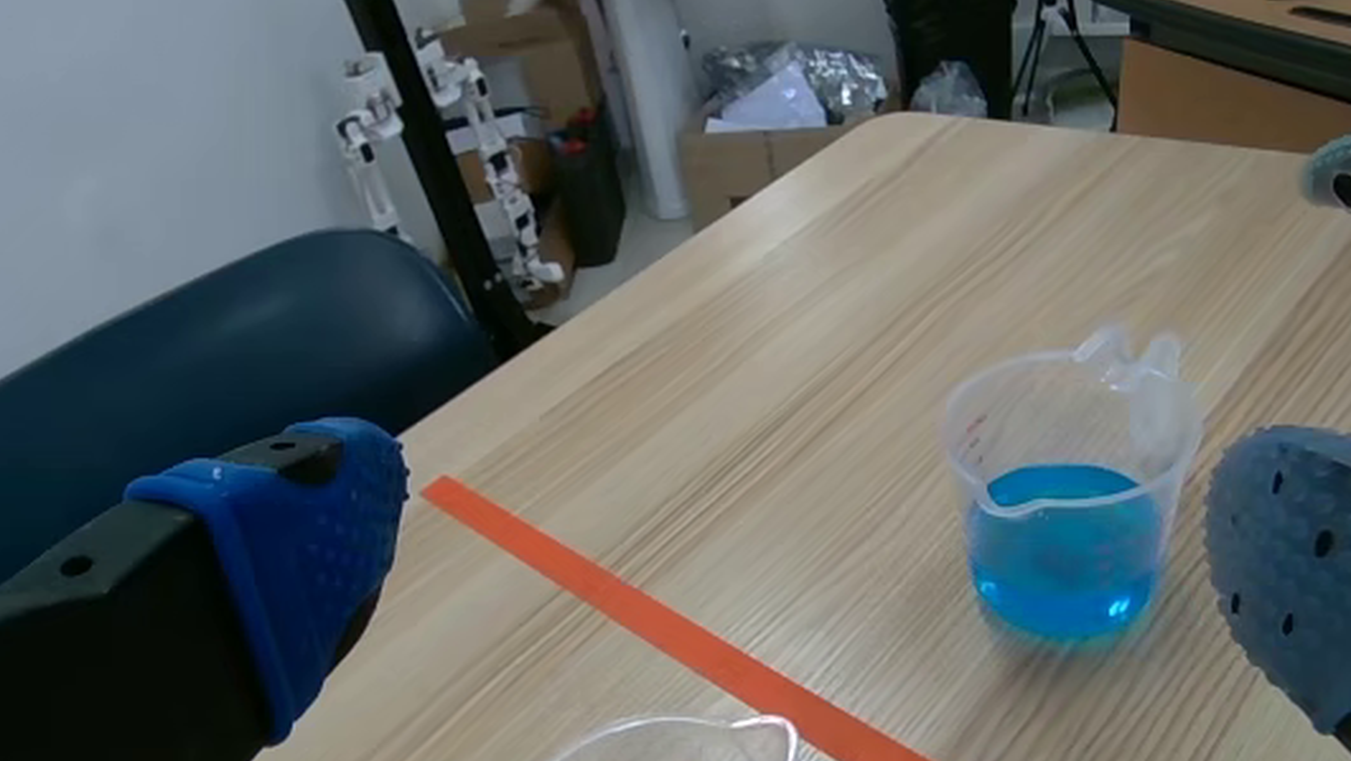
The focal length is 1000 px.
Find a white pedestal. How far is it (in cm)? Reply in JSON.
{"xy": [642, 19], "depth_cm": 233.1}
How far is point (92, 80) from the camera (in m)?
1.293
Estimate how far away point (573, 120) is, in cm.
245.2
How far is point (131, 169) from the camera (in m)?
1.338
